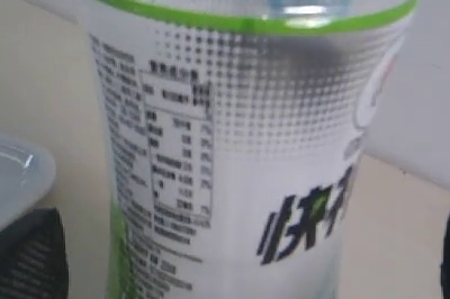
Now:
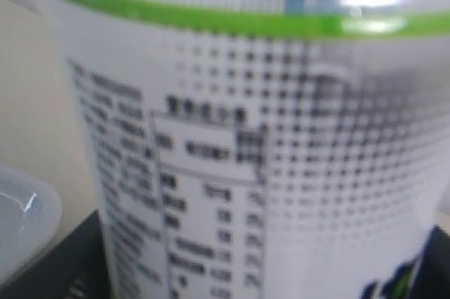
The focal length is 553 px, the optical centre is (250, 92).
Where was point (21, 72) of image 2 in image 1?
[13, 52]
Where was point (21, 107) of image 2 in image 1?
[15, 82]
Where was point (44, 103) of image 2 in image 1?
[36, 79]
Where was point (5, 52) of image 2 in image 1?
out of view
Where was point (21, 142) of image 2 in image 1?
[17, 112]
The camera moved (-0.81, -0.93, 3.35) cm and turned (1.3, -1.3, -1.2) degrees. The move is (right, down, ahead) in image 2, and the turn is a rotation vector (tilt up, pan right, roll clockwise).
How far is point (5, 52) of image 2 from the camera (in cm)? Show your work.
Same point in image 1: out of view, so can't triangulate
Depth: about 37.9 cm
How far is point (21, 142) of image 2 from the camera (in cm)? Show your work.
Same point in image 1: (17, 112)
Lens distortion: small
Without the rotation = (17, 112) rotated by (-1.3, 1.3, 1.2) degrees = (31, 120)
Parallax in y = 120 - 142 = -22 px
Pixels from centre = 120 - 92 = 28 px
Depth = (focal length * move down - pixels from centre * move ahead) / parallax = (553 * (-0.93) - 28 * 3.35) / (-22) = (-514.29 - 93.8) / (-22) = -608.09 / (-22) = 27.6 cm
